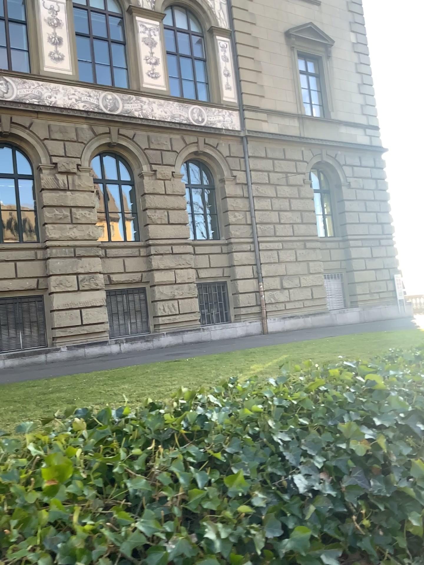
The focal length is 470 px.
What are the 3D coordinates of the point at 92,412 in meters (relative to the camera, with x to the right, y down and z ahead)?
(-0.38, 0.44, 1.50)

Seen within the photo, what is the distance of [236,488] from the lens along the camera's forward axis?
110 cm

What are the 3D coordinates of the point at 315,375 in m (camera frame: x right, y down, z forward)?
(0.40, 0.38, 1.79)

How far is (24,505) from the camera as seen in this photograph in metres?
1.02

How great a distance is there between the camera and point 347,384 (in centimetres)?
166

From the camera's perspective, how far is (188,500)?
1.09 metres

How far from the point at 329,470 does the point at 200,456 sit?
339mm

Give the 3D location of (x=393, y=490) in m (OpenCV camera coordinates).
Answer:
(0.47, 0.55, 1.21)

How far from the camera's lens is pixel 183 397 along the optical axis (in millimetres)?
1559

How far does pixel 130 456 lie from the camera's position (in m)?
1.24

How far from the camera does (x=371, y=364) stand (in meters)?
1.97

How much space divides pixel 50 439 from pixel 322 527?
0.73 meters

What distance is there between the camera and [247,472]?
1162 mm

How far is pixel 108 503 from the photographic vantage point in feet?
3.48

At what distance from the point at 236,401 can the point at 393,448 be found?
0.49 metres
